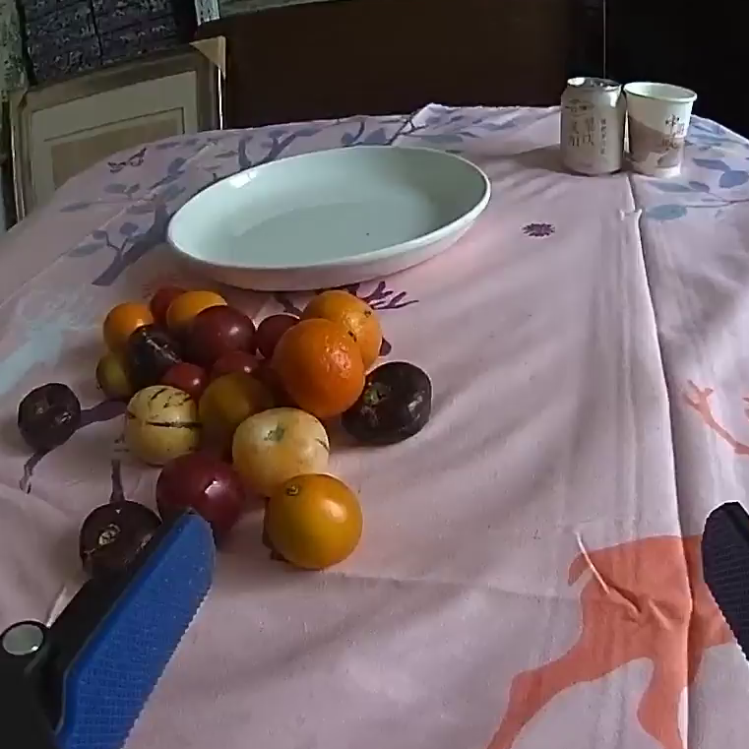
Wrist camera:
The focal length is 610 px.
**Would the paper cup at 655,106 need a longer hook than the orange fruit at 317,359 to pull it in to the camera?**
yes

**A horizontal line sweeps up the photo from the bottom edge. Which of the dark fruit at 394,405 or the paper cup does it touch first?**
the dark fruit

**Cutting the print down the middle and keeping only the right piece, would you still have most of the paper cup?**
yes

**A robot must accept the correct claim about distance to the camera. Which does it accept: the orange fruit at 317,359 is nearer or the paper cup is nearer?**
the orange fruit is nearer

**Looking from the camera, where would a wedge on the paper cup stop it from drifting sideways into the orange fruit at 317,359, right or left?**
left

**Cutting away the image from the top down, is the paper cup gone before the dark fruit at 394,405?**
yes

